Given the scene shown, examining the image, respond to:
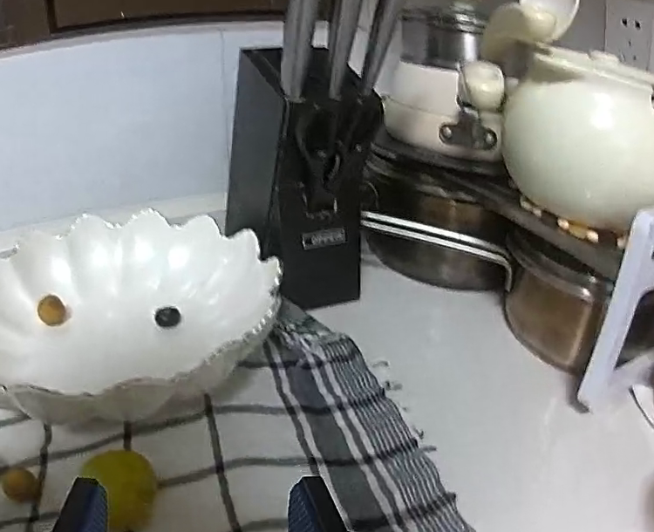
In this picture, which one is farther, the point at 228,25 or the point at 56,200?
the point at 228,25

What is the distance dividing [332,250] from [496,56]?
9.26 inches

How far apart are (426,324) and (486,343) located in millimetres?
59

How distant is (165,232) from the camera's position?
0.512 m

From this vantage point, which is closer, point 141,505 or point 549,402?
point 141,505

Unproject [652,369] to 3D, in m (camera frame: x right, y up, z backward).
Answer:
(0.309, -0.079, -0.428)

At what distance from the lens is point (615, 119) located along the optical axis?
0.340 m

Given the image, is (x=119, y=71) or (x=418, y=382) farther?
(x=119, y=71)

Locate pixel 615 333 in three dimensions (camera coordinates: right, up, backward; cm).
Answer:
(21.4, -3.9, -35.1)

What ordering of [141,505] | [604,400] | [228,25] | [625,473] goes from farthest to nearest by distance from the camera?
[228,25] → [604,400] → [625,473] → [141,505]

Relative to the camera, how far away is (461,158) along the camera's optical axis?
511 mm

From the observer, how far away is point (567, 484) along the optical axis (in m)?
0.331

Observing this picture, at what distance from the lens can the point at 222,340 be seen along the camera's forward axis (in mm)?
416

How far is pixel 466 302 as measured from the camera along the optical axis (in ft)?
1.784

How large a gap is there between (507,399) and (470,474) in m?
0.094

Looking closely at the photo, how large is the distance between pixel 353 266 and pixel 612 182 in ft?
0.822

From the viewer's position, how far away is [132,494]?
0.254 metres

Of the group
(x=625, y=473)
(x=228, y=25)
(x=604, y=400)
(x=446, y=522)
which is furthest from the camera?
(x=228, y=25)

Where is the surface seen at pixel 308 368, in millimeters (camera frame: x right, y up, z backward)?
(-14, -81, -423)

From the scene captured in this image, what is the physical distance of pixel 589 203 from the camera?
37.5 centimetres

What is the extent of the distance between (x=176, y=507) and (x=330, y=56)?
0.335 m

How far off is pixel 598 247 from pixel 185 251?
367mm

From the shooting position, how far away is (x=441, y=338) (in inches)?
18.88
